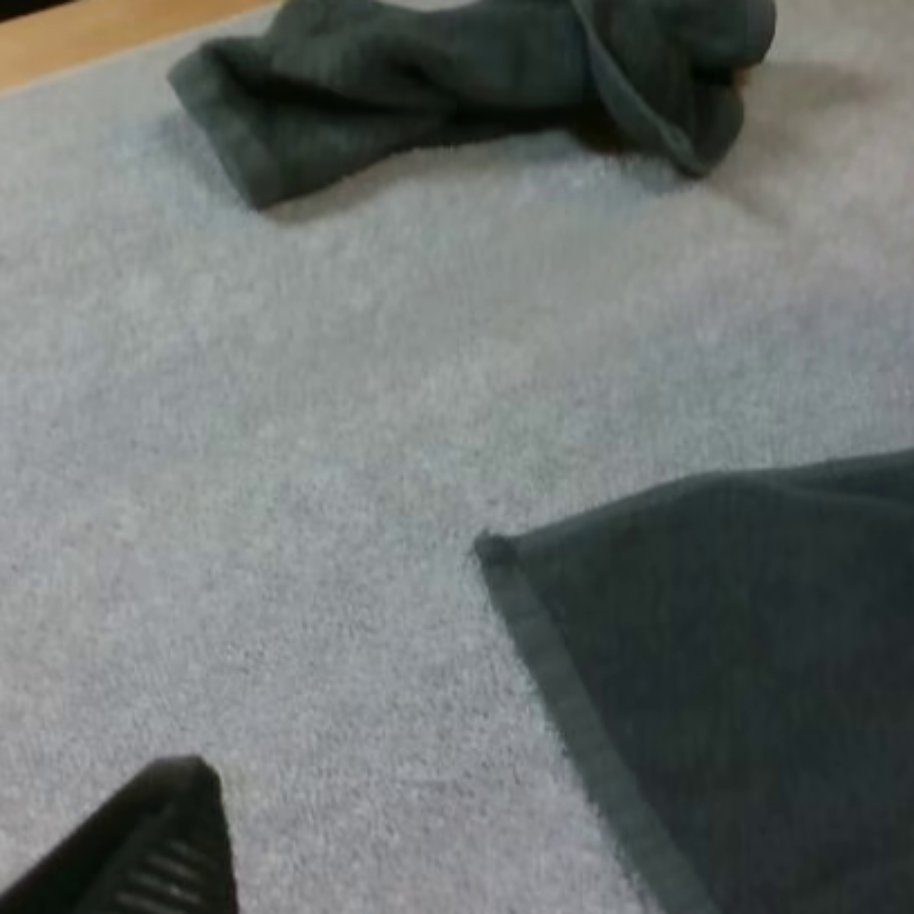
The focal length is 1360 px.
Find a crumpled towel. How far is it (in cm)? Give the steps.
Location: (473, 66)
Opposite edges: (182, 103), (760, 61)
Apparent size = sqrt((760 - 182)**2 + (103 - 61)**2) = 580 px
Physical size ~ 26.4 cm
Distance = focal length * physical size / apparent size = 1360 * 26.4 / 580 = 61.9 cm
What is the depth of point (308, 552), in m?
0.451
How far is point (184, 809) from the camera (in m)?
0.097
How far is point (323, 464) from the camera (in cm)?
47.7
